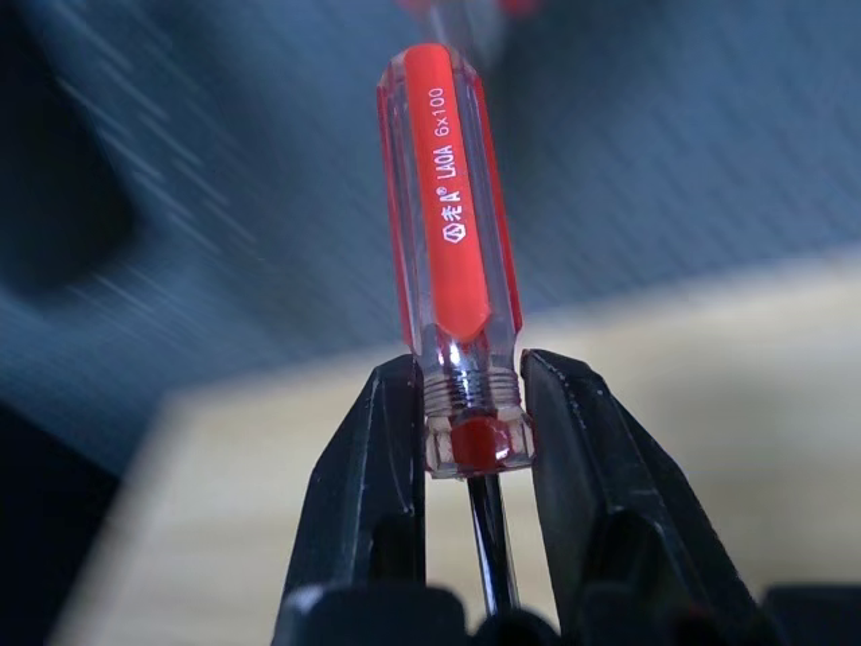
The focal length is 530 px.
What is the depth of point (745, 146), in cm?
23.5
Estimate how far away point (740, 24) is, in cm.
20.0
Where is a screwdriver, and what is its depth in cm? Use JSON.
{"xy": [462, 319], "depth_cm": 10.1}
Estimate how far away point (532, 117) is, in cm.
23.3
